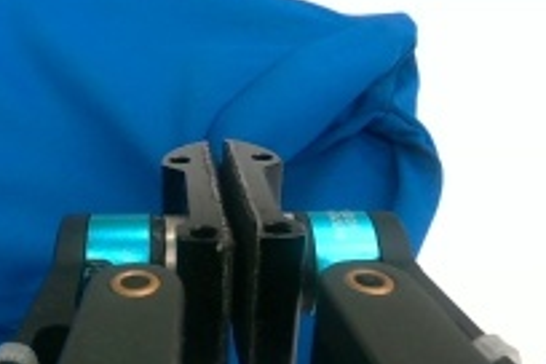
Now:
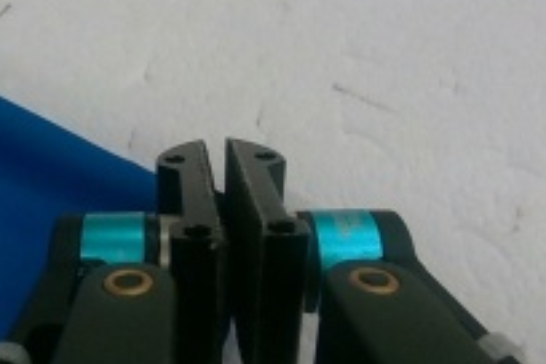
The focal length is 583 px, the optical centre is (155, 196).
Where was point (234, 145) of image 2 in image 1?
on the gripper
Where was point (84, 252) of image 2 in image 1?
on the gripper
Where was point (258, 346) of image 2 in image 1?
on the gripper
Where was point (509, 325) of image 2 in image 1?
out of view
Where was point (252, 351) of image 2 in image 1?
on the gripper
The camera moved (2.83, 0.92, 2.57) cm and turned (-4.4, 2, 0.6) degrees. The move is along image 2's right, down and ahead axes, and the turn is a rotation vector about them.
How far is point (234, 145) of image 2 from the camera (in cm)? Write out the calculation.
Same point in image 1: it moves with the camera, so can't triangulate
Estimated depth: about 10.2 cm
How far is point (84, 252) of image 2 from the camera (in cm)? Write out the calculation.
Same point in image 1: it moves with the camera, so can't triangulate
Estimated depth: about 8.6 cm
